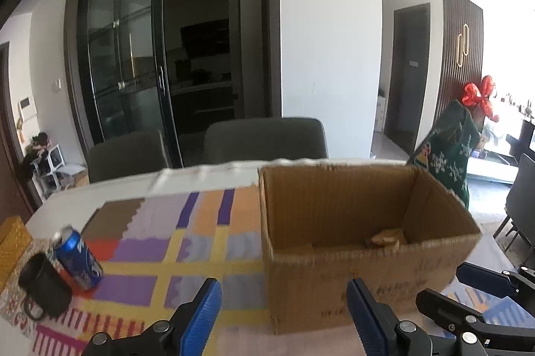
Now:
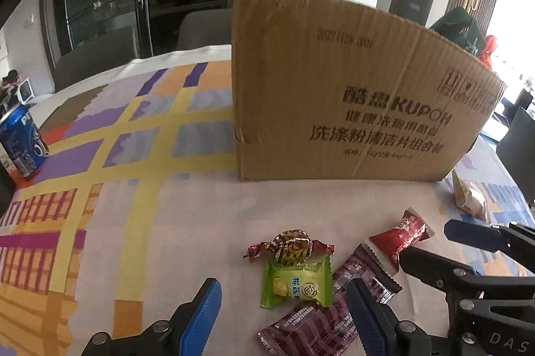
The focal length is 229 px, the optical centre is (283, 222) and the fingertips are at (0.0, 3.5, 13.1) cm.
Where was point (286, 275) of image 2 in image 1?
out of view
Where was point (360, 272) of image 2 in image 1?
out of view
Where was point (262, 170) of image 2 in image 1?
[289, 324]
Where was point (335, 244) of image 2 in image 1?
out of view
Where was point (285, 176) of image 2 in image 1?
[305, 329]
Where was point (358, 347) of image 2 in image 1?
out of view
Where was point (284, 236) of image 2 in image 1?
out of view
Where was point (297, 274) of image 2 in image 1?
out of view
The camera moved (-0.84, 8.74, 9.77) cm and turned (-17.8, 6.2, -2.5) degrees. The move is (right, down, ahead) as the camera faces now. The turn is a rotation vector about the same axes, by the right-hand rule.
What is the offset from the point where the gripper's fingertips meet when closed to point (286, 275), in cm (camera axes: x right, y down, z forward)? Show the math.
Same point in image 1: out of view, so can't triangulate
Depth ≈ 13.7 cm
Right of the camera = (x − centre x) × depth / focal length = (286 − 283) × 13.7 / 229 = 0.2 cm
Down from the camera = (y − centre y) × depth / focal length = (275 − 222) × 13.7 / 229 = 3.2 cm
Offset = (right, down, depth) − fingertips = (0.2, 3.2, 13.7) − (0.0, 3.5, 13.1) = (0.2, -0.3, 0.6) cm
Between the fingers? maybe
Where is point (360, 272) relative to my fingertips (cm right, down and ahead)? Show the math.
Same point in image 1: out of view, so can't triangulate
Depth ≈ 15.1 cm
Right of the camera ≈ 5.3 cm
Down from the camera ≈ 3.4 cm
Offset = (right, down, depth) − fingertips = (5.3, 3.4, 15.1) − (0.0, 3.5, 13.1) = (5.3, -0.1, 2.0) cm
Between the fingers? no
